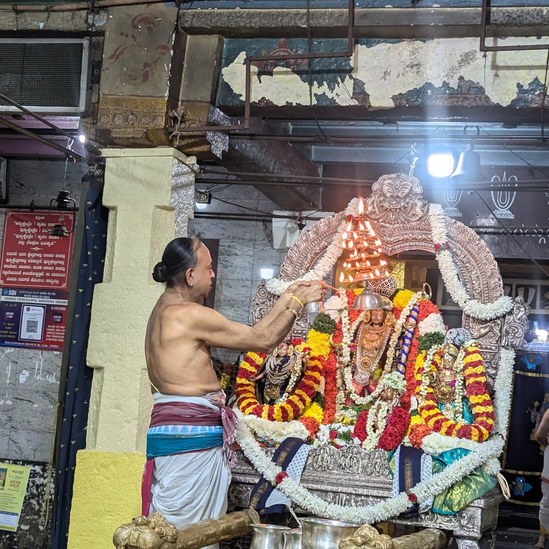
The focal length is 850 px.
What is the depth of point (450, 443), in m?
5.684
